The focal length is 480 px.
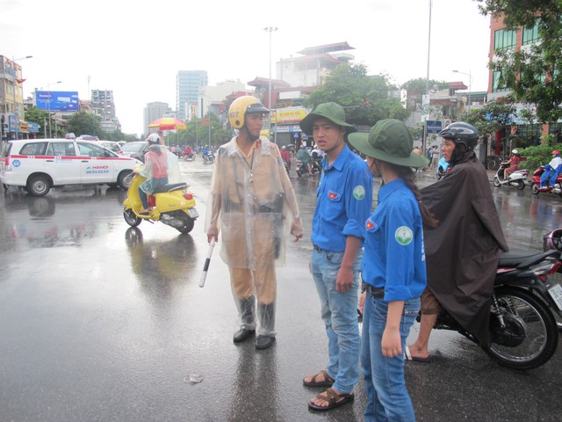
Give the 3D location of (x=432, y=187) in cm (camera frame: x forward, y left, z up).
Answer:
(350, -111, 17)

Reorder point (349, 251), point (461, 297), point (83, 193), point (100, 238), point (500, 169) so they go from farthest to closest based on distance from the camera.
point (500, 169)
point (83, 193)
point (100, 238)
point (461, 297)
point (349, 251)

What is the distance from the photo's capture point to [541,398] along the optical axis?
308 centimetres

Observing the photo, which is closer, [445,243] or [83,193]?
[445,243]

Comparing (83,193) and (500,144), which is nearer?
(83,193)

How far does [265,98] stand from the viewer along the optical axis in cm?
6153

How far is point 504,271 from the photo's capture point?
345cm

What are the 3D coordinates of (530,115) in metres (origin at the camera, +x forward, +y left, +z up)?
(17.95, -9.40, 3.58)

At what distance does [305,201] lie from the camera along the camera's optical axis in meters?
13.3

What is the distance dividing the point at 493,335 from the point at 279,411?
1.69m

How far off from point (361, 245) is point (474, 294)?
1.05 meters

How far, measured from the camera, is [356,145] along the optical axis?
2.46m

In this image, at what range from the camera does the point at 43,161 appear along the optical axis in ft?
46.7

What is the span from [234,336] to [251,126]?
173 centimetres

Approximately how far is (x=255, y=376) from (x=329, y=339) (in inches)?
24.9

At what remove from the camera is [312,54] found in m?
68.4

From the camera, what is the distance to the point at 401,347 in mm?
2242

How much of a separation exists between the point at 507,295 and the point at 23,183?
1403 cm

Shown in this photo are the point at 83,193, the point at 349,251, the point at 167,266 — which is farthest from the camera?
the point at 83,193

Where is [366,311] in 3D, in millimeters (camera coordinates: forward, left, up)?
(2473, -444, -521)

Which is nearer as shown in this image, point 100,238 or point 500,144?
point 100,238

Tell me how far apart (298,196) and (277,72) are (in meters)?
61.0

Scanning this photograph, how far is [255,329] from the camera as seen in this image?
412cm
